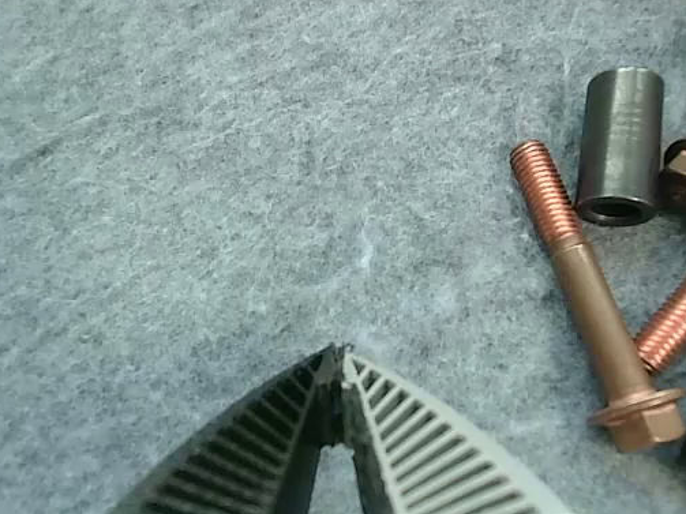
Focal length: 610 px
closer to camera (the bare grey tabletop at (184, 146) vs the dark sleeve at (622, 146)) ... The dark sleeve
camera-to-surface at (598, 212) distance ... 14.2 centimetres
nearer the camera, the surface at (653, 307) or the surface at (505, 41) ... The surface at (653, 307)
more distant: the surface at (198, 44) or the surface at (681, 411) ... The surface at (198, 44)
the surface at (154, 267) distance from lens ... 15.9 centimetres
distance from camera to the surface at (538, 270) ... 14.5 centimetres
